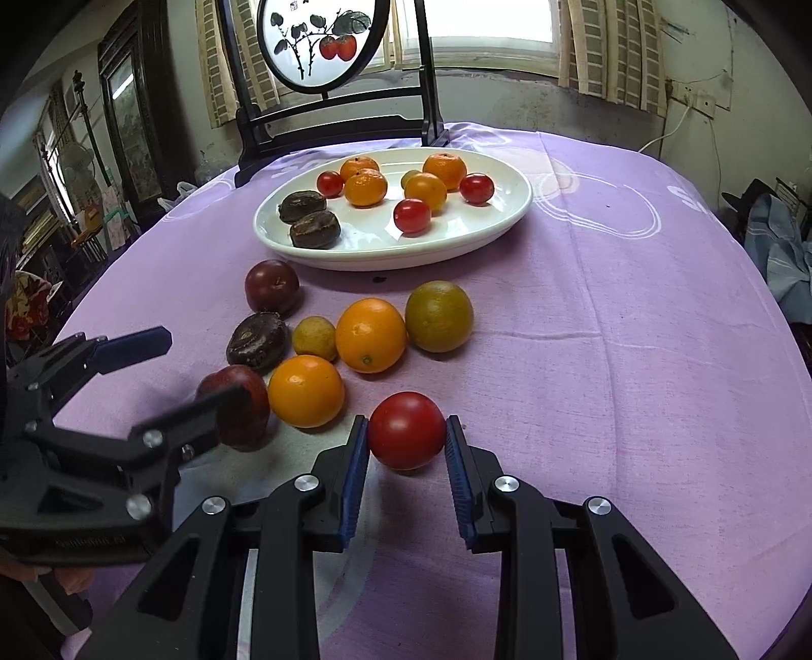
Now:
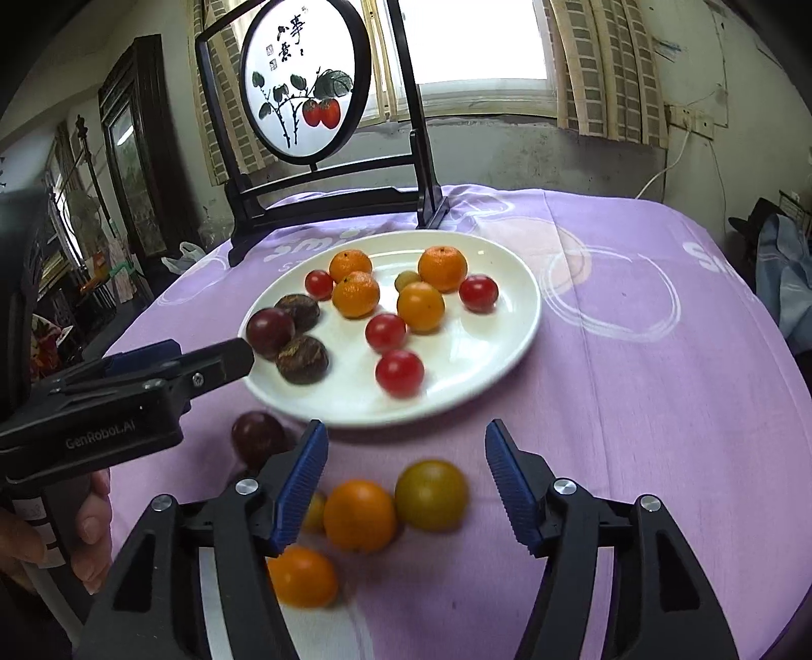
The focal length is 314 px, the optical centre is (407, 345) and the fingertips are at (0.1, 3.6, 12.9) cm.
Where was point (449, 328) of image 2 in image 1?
[450, 214]
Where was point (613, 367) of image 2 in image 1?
[597, 251]
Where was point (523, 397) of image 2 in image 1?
[517, 260]
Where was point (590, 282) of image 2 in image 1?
[577, 193]
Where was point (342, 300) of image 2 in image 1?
[353, 190]
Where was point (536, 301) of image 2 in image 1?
[527, 191]
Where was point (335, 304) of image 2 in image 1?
[345, 196]
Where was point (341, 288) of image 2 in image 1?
[353, 180]
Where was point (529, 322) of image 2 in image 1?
[521, 203]
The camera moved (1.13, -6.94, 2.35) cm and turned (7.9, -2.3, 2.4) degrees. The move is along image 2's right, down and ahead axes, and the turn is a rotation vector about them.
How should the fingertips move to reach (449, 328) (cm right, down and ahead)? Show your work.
Same point in image 1: (450, 214)
Lens distortion: too large to triangulate
Depth ≈ 25.0 cm
Right of the camera = (x - centre x) * depth / focal length = (449 - 407) * 25.0 / 314 = 3.3 cm
Down from the camera = (y - centre y) * depth / focal length = (328 - 345) * 25.0 / 314 = -1.4 cm
Offset = (right, down, depth) - fingertips = (3.3, -1.4, 25.0) - (0.1, 3.6, 12.9) = (3.2, -5.0, 12.1) cm
If I closed now, would that point be between the fingertips? no
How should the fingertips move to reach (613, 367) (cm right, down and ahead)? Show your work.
Same point in image 1: (597, 251)
Lens distortion: too large to triangulate
Depth ≈ 19.1 cm
Right of the camera ≈ 14.9 cm
Down from the camera ≈ 1.6 cm
Offset = (right, down, depth) - fingertips = (14.9, 1.6, 19.1) - (0.1, 3.6, 12.9) = (14.8, -2.0, 6.2) cm
If I closed now, would that point be between the fingertips? no
